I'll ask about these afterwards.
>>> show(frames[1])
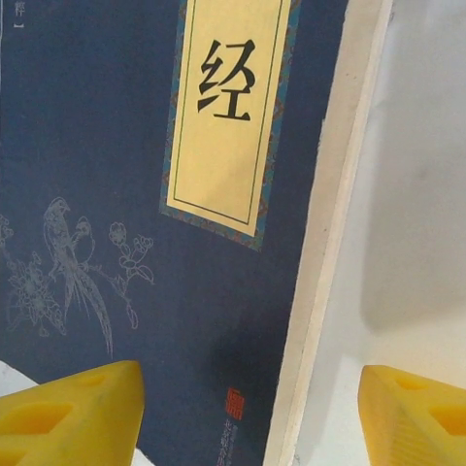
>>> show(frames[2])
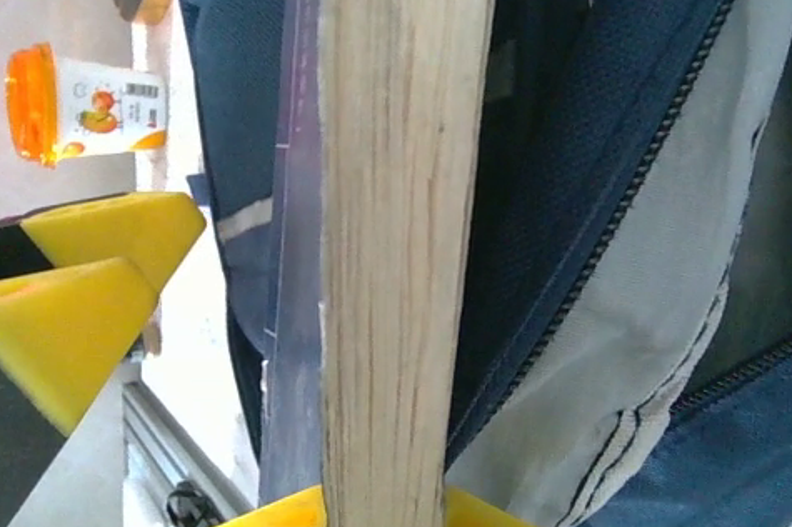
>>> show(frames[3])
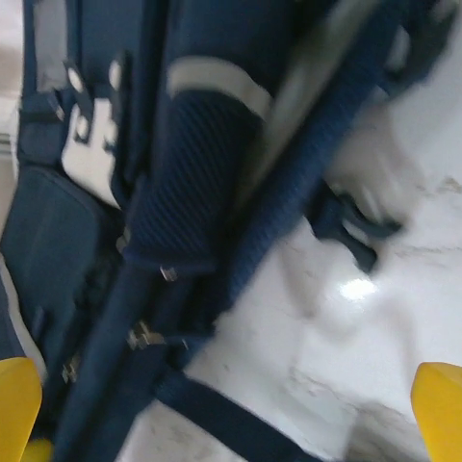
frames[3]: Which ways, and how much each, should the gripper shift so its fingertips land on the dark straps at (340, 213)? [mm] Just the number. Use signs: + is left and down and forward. -53, -6, +98
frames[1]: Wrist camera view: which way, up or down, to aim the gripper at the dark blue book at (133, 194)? up
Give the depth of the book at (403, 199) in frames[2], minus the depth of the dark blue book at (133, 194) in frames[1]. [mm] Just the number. -54
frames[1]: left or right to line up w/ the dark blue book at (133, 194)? left
